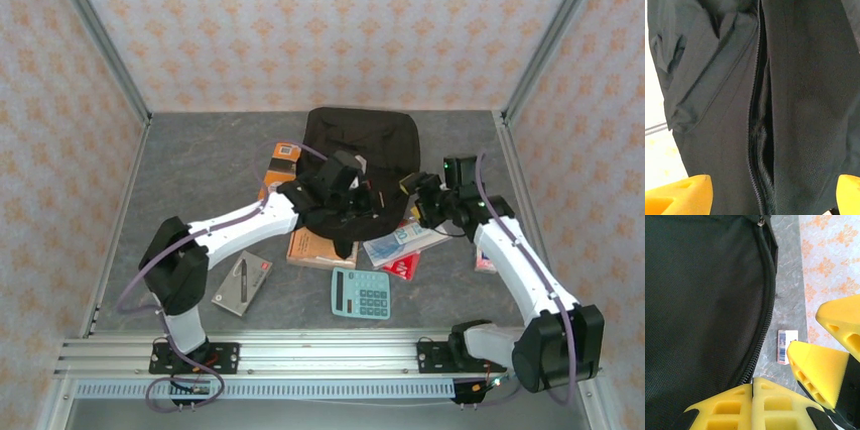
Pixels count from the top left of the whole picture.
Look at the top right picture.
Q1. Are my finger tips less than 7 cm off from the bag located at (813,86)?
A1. No

